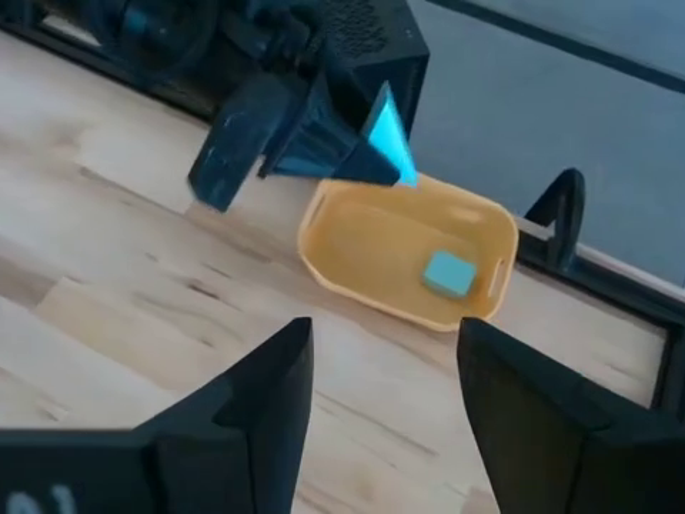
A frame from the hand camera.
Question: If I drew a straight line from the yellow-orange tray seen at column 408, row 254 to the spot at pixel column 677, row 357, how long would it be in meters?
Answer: 0.224 metres

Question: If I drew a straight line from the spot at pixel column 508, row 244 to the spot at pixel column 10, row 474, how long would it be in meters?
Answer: 0.353 metres

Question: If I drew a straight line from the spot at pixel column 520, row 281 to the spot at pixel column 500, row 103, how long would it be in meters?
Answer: 1.385 metres

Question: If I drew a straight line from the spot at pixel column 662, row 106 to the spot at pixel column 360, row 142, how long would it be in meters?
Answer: 1.814 metres

